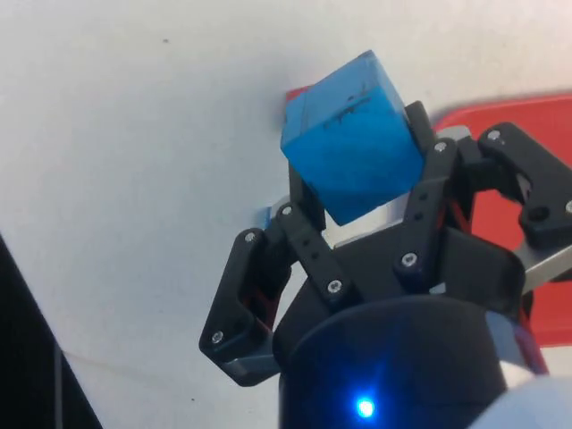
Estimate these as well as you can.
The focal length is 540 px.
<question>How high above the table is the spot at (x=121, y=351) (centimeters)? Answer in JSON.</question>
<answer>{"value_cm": 0.0}</answer>
